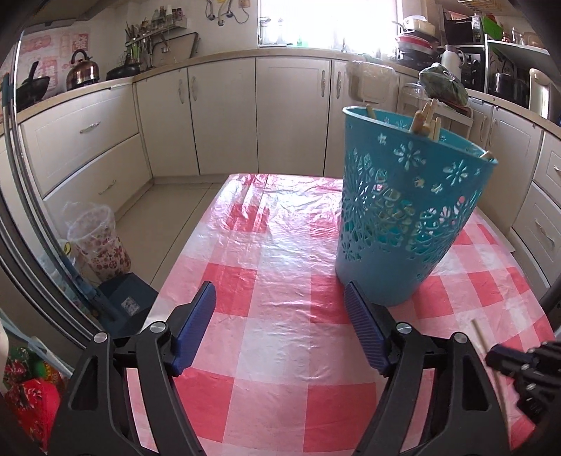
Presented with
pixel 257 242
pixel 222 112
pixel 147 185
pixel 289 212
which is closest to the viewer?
pixel 257 242

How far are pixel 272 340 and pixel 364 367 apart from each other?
0.081 m

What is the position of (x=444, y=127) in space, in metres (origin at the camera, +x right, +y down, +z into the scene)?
(0.956, -0.583, 0.872)

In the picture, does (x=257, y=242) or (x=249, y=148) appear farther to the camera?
(x=249, y=148)

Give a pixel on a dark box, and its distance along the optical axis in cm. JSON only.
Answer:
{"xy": [126, 302], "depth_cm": 60.5}

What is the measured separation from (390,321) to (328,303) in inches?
4.61

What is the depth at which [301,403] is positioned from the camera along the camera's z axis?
0.118 meters

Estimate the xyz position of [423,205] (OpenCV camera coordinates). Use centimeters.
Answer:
(8.6, -1.4, 10.8)

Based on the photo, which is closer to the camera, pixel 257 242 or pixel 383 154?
pixel 383 154

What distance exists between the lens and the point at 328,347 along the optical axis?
0.156 meters

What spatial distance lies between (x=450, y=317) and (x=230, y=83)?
1.195 meters

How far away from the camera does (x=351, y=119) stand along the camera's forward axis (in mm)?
122

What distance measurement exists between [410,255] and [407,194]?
51 mm

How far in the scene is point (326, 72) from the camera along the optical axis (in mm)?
839

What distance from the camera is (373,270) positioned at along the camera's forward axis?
0.535 feet

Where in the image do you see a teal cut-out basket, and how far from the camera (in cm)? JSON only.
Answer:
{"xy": [403, 210], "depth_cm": 11.8}

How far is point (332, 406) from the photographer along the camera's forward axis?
11.4 centimetres

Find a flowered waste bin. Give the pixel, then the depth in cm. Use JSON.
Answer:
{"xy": [95, 239], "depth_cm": 54.3}

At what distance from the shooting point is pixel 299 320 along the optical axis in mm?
177

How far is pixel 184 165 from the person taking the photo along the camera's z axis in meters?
1.215
